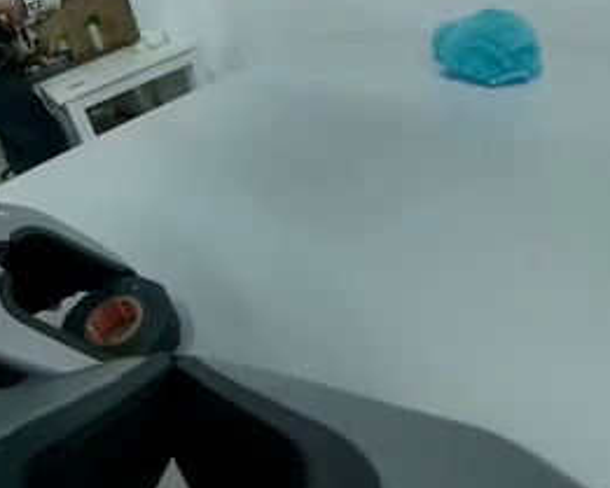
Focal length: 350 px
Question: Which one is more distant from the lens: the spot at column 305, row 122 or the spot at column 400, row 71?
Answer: The spot at column 400, row 71

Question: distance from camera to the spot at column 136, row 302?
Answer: 0.196 meters

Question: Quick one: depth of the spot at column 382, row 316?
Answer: 0.208 meters

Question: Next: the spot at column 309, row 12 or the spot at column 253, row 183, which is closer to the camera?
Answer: The spot at column 253, row 183

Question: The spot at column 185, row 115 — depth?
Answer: 0.505 meters

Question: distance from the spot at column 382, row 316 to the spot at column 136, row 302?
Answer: 0.142 meters

